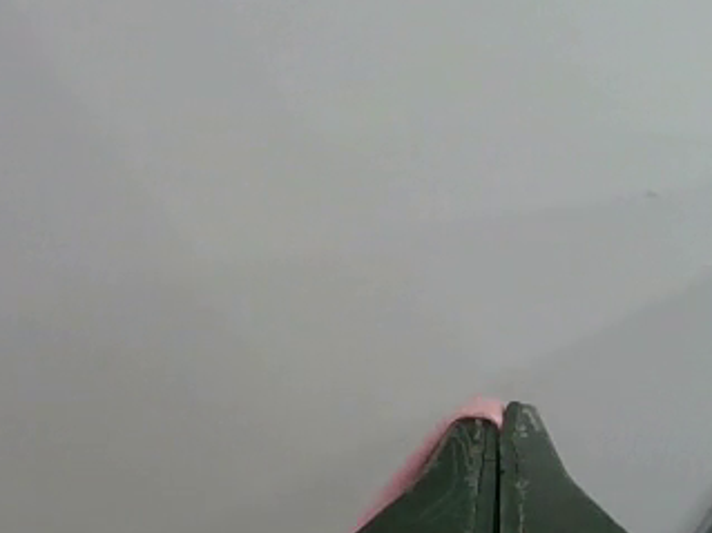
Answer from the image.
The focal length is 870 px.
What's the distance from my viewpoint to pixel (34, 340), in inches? Close to 23.3 in.
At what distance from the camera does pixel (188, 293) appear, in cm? About 61.8 cm from the camera.
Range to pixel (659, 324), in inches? Around 32.4 in.
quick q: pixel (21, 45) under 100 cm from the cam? yep
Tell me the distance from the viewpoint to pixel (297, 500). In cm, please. The depth is 73.8 cm.
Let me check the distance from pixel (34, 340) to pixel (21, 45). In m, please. Around 0.186 m, point to point.
